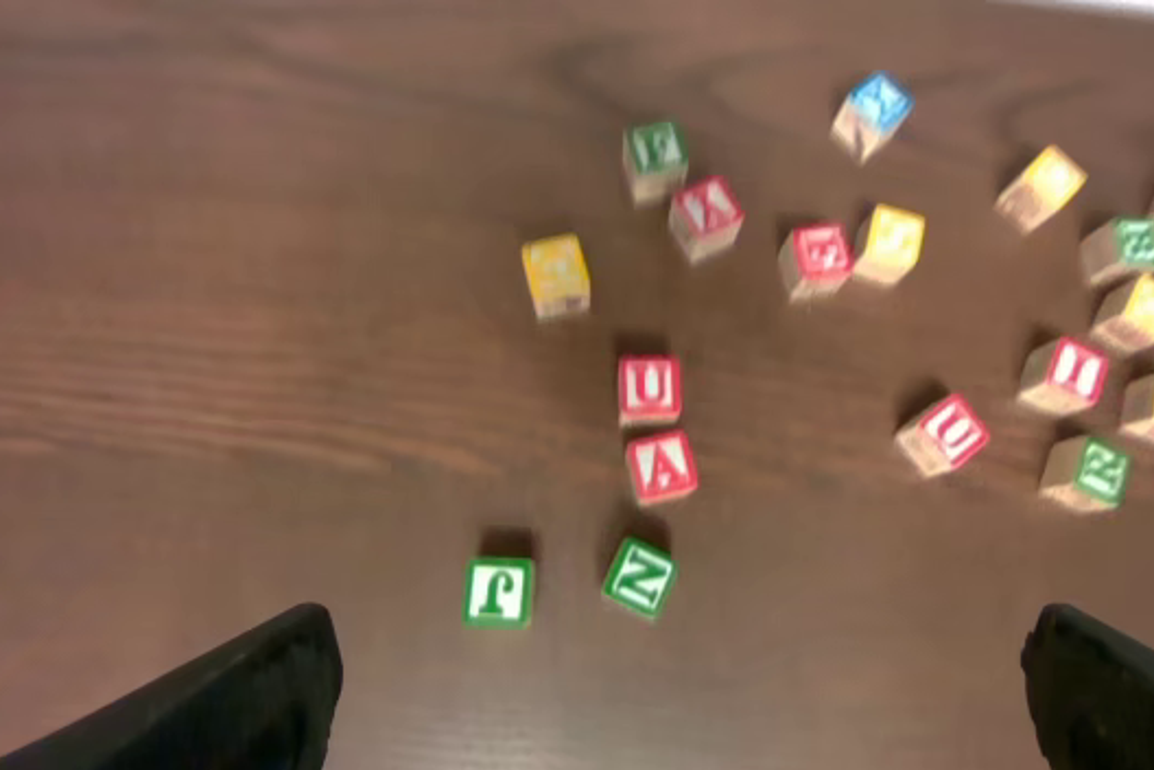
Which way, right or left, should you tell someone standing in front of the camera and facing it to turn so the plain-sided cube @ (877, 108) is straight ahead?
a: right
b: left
b
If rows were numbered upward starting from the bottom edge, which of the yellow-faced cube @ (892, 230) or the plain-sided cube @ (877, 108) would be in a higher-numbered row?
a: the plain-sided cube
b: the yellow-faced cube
a
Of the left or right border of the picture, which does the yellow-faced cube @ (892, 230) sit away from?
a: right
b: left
b
